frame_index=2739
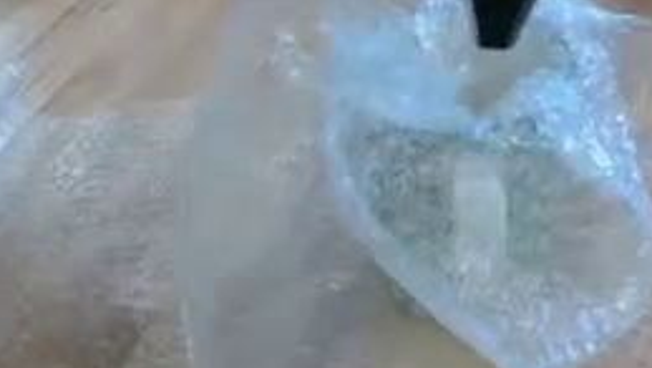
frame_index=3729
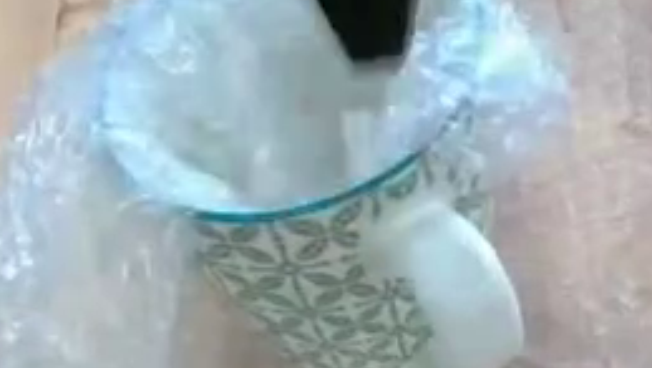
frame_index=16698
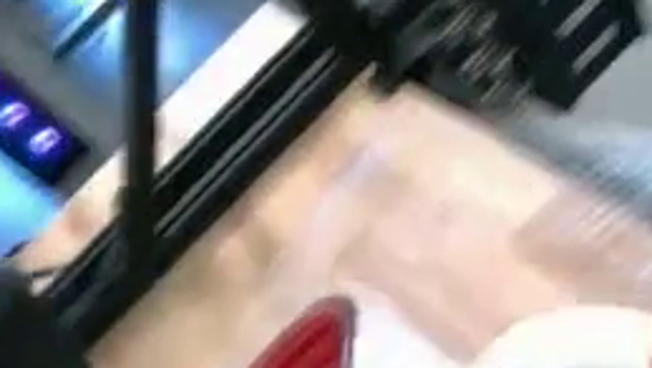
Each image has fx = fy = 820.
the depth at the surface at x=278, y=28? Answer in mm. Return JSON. {"estimate_mm": 695}
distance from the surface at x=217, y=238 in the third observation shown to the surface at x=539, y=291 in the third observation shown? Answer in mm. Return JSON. {"estimate_mm": 262}
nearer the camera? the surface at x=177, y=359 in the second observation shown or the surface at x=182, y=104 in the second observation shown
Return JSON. {"estimate": "surface at x=182, y=104 in the second observation shown"}
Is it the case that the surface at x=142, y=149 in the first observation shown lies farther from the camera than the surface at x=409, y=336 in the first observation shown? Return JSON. {"estimate": true}
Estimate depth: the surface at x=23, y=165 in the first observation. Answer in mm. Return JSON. {"estimate_mm": 470}
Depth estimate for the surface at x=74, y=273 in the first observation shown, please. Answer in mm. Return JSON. {"estimate_mm": 396}
